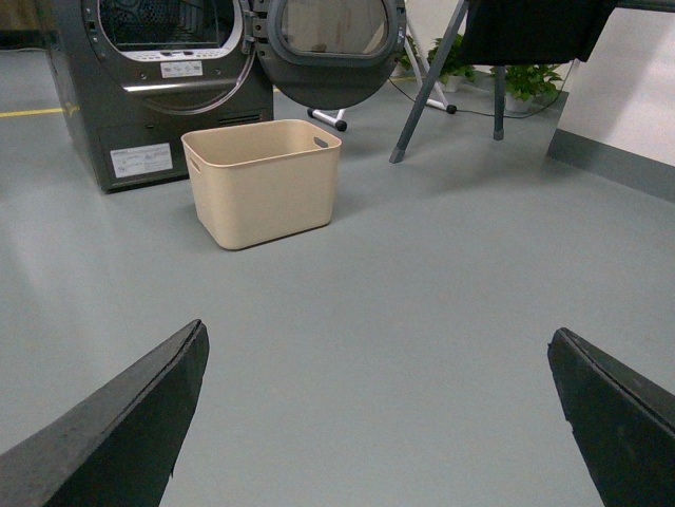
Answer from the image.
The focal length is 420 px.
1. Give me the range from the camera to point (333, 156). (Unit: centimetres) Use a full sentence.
Measured from the camera, point (333, 156) is 108.4 cm away.
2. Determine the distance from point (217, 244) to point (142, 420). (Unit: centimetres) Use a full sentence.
As the crow flies, point (217, 244) to point (142, 420) is 108.8 cm.
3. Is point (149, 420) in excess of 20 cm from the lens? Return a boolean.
false
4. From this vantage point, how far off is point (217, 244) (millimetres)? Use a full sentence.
Point (217, 244) is at a depth of 1121 mm.
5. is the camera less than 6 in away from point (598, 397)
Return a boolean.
true
